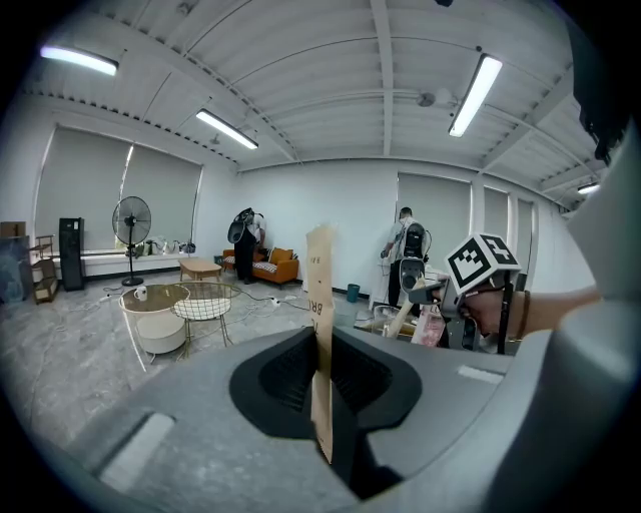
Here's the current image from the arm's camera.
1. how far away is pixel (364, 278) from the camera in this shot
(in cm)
283.2 cm.
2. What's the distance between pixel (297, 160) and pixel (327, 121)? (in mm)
1220 mm.
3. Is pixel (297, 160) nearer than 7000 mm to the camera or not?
Yes.
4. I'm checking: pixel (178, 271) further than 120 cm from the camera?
Yes.
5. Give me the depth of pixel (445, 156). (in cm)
198.8 cm.
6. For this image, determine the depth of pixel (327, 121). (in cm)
196.3 cm.
